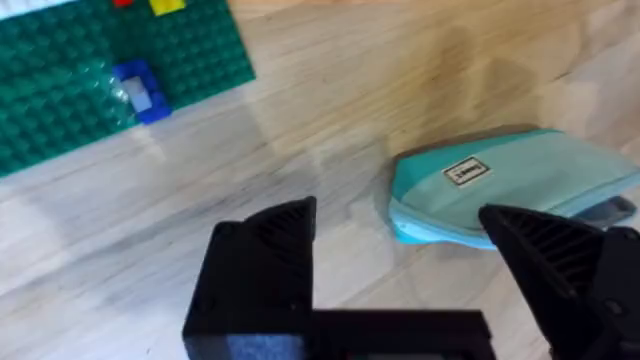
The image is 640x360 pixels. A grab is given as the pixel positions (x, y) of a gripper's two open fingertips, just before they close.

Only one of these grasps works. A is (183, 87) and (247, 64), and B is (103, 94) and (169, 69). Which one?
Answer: B

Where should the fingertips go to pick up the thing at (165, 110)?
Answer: [[104, 106], [177, 77]]

